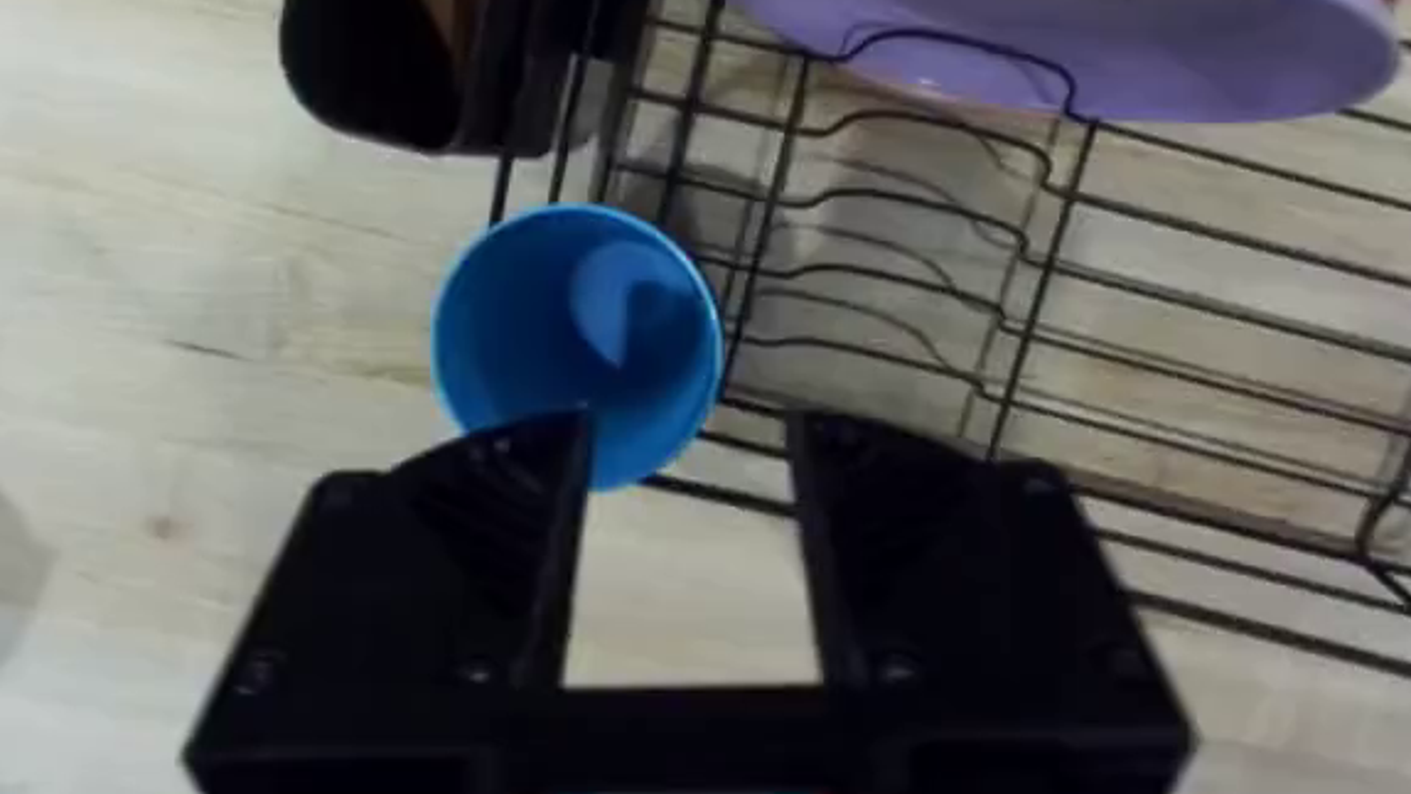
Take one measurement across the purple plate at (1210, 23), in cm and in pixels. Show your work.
Physical span ≈ 17.6 cm
Opposite edges: (765, 24), (1390, 24)
Span in pixels = 1390 - 765 = 625 px
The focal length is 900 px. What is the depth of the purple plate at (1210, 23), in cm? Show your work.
Distance = focal length · physical span / span in pixels = 900 · 17.6 / 625 = 25.3 cm
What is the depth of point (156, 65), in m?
0.368
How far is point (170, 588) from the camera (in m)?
0.408
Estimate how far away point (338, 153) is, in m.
0.370
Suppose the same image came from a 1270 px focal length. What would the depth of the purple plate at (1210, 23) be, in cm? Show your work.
Distance = focal length · physical span / span in pixels = 1270 · 17.6 / 625 = 35.8 cm
